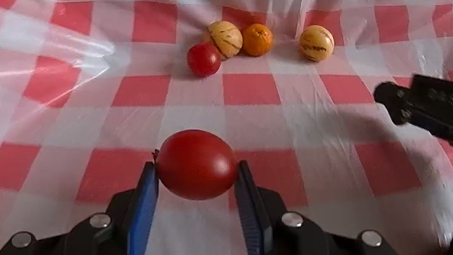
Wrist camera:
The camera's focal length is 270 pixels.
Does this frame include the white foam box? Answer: Nope
Locate a striped yellow fruit with one point. Answer: (224, 40)
How much is the width of the orange? No need to be exact. Answer: 4 centimetres
How far does the bigger red tomato lie from the point of view of this shot? No need to be exact. Answer: 11 centimetres
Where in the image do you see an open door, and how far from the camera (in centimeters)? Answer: Not visible
Tell me how wide the small red tomato is. No need to be exact. Answer: 4 centimetres
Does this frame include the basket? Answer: Nope
